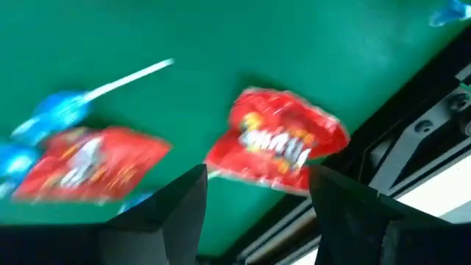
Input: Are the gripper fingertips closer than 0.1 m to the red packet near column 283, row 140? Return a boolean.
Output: True
